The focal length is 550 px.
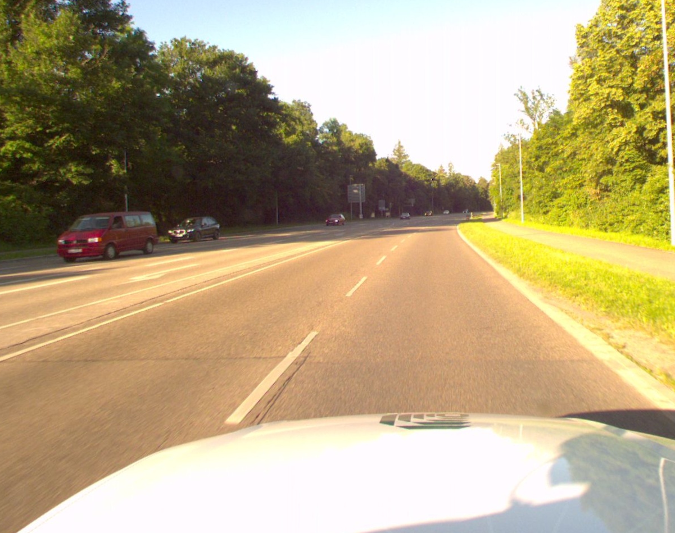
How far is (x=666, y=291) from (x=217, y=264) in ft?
42.5

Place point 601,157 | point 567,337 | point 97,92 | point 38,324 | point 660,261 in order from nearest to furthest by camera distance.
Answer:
point 567,337 → point 38,324 → point 660,261 → point 601,157 → point 97,92

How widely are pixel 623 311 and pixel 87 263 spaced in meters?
19.6

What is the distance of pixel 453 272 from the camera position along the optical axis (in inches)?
531

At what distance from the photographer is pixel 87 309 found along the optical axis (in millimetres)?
9917

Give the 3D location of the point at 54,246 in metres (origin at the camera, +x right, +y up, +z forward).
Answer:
(-16.93, 1.40, 36.59)

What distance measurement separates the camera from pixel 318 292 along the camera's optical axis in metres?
10.6

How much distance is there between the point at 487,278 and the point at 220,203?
53.0 metres

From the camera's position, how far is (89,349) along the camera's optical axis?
6920 millimetres

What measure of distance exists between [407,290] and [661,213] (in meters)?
14.2

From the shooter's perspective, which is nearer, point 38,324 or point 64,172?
point 38,324

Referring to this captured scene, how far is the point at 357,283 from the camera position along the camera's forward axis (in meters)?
11.9

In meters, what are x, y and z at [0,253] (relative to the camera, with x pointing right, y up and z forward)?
(-17.76, 0.94, 32.62)

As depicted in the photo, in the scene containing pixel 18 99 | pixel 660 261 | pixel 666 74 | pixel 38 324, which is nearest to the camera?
pixel 38 324

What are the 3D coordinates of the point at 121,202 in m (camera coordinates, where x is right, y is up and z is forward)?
(-16.48, 5.18, 45.49)

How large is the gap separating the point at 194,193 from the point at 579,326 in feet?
178

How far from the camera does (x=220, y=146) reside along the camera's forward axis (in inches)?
1912

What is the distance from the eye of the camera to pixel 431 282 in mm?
11481

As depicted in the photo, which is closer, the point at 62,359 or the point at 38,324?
the point at 62,359

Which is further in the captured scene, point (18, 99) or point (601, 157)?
point (18, 99)

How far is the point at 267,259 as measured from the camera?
19449 mm

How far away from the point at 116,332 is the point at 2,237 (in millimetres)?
30980

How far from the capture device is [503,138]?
217 ft
